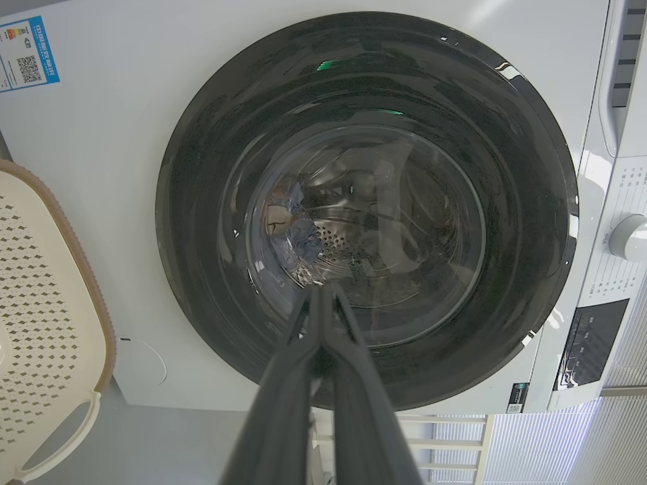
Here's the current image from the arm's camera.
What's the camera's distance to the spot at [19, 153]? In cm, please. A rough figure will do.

roughly 40 centimetres

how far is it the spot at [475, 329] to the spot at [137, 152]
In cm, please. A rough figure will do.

roughly 44 centimetres

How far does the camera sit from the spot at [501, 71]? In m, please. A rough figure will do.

roughly 0.27 metres

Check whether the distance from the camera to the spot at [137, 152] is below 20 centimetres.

nope

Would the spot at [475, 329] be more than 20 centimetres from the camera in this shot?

yep

